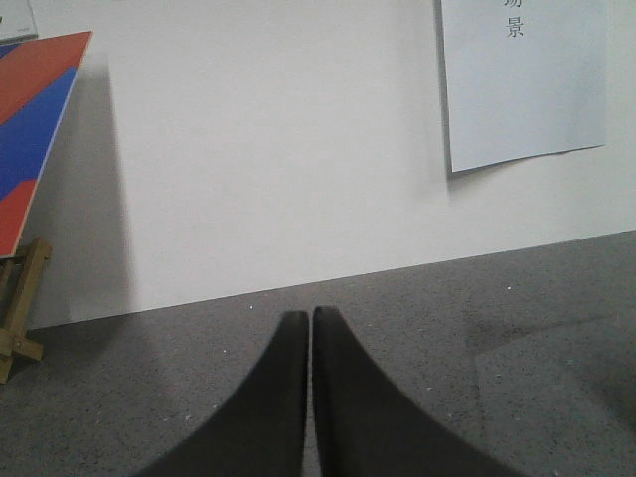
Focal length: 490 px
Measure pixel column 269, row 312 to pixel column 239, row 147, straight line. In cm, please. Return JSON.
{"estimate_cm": 20.7}

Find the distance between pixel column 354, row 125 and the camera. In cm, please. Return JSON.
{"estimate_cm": 61.2}

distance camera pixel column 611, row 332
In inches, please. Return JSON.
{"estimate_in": 16.2}

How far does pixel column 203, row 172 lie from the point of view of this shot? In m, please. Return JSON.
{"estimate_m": 0.618}

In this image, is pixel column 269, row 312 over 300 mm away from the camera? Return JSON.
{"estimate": true}

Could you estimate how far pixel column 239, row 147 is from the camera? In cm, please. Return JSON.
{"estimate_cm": 61.3}

